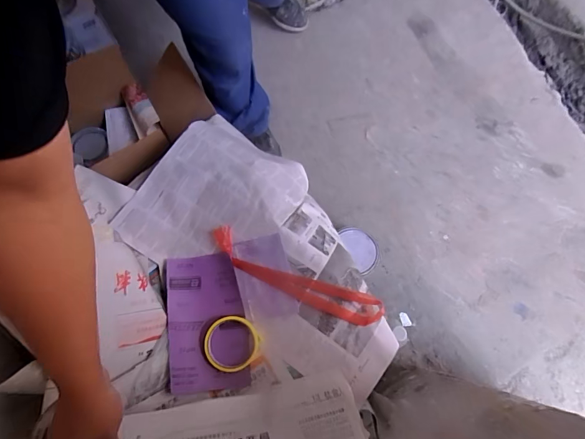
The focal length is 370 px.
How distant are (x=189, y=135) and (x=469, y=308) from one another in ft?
2.835

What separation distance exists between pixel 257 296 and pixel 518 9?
1.640m

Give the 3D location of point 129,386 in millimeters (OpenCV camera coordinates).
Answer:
(-244, 250, 550)

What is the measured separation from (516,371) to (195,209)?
94.4cm

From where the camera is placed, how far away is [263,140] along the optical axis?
3.583ft

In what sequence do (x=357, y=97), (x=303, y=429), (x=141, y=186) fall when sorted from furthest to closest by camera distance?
(x=357, y=97), (x=141, y=186), (x=303, y=429)

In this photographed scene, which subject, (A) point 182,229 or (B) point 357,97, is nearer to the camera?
(A) point 182,229

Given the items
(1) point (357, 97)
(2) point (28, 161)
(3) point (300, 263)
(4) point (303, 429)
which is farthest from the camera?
(1) point (357, 97)

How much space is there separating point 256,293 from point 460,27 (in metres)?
1.264

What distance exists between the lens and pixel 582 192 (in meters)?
1.145

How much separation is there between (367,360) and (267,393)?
0.564 feet

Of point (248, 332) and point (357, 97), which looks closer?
point (248, 332)

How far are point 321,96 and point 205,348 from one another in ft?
2.993

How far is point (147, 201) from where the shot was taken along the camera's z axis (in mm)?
695

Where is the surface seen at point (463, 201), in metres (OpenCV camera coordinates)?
(0.529, -0.055, 1.140)

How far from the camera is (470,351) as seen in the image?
1.003 metres

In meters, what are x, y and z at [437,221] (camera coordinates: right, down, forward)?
(0.440, 0.005, 1.117)

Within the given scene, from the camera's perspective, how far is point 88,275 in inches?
14.91

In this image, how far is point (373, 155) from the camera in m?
1.168

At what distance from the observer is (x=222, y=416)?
1.892 feet

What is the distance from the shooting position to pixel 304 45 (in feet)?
4.283

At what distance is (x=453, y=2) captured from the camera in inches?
54.08

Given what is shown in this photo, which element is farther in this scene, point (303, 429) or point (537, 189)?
point (537, 189)
